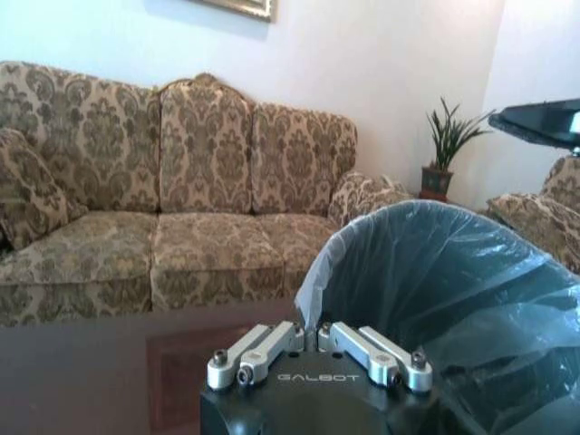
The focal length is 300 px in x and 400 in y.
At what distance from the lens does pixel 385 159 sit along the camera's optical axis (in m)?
2.58

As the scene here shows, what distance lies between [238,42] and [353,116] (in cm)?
98.0

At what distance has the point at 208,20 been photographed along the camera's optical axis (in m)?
1.89

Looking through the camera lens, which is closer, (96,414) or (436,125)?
(96,414)

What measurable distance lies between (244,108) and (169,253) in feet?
2.89

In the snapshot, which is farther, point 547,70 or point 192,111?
point 547,70

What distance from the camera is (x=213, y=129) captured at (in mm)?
1739

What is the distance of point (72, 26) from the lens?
1.65m

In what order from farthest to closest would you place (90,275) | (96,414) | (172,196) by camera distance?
(172,196) → (90,275) → (96,414)

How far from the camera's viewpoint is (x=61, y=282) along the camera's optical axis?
1.04 m

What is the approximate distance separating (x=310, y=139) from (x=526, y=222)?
3.975 feet

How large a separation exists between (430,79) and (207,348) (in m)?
2.60

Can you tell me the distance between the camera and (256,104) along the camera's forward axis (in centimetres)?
187.6

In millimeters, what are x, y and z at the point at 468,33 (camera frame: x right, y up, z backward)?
(1587, 1249, -2635)

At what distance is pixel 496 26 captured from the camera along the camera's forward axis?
272.9 centimetres

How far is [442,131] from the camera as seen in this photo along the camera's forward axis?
2508 millimetres

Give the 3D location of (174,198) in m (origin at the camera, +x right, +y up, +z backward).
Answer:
(-0.672, 0.089, -1.669)

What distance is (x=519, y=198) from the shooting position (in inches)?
57.50

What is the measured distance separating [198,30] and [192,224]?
99.9cm

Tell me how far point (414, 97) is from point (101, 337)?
8.528 feet

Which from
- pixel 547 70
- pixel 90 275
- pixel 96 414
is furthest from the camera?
pixel 547 70

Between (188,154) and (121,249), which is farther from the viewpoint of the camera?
(188,154)

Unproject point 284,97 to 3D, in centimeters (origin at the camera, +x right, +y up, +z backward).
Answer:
(-6.5, 66.8, -215.8)
